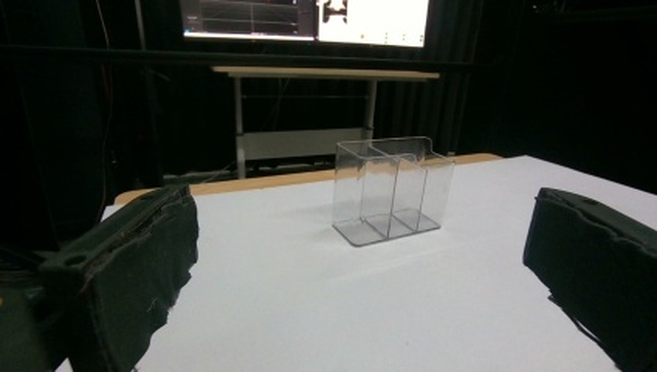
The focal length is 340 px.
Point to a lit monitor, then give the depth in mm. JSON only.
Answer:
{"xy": [306, 17], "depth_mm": 1638}

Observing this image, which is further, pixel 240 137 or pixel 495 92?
pixel 240 137

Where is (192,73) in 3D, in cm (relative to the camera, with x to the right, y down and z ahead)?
(-83.1, -69.1, 205.0)

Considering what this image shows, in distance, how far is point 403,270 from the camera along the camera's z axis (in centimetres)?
33.1

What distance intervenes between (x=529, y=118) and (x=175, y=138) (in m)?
1.953

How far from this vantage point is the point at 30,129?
101.0cm

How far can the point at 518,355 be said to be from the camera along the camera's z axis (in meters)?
0.242

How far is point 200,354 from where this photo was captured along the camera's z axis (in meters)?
0.228

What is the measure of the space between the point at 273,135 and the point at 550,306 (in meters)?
1.680

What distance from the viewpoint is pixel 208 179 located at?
2.233m

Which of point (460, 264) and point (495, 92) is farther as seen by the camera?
point (495, 92)

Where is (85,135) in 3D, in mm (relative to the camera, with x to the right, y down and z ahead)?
(-835, -175, 1148)

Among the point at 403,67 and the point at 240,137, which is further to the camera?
the point at 240,137

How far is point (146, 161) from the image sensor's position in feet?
5.908

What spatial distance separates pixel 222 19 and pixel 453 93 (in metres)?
1.857

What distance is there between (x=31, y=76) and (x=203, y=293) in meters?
1.126

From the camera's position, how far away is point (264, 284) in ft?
0.982

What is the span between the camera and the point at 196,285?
0.958ft
